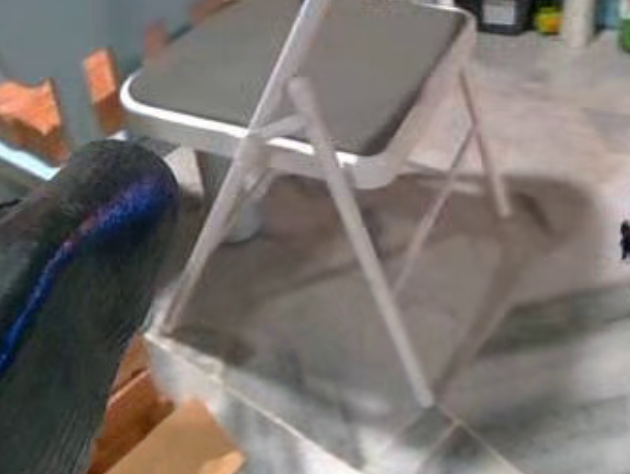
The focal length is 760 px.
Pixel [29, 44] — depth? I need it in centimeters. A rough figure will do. 83 centimeters
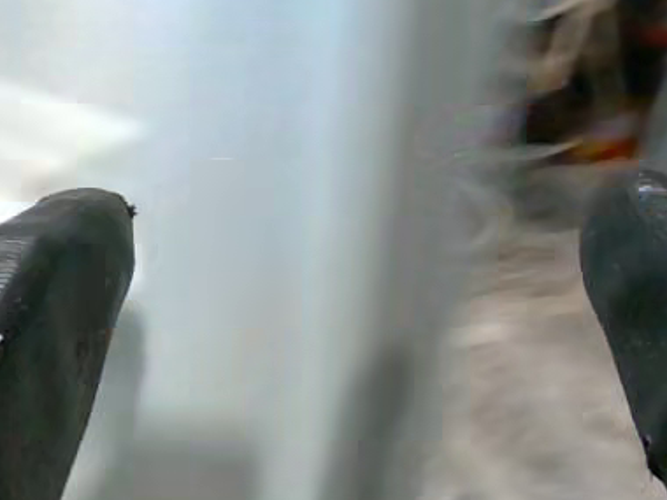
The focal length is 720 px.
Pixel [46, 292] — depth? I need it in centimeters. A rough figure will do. 7 centimeters
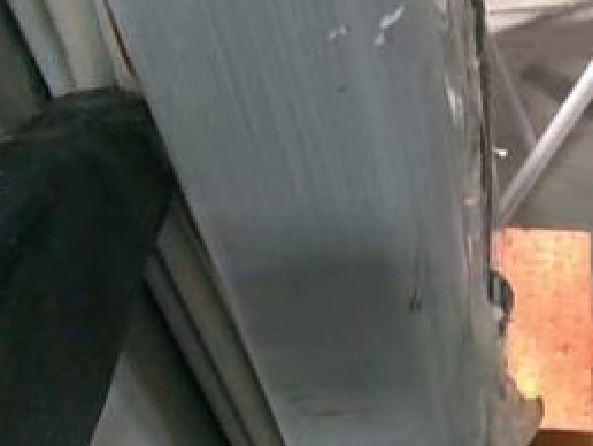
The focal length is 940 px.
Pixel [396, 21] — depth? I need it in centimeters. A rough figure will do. 8 centimeters
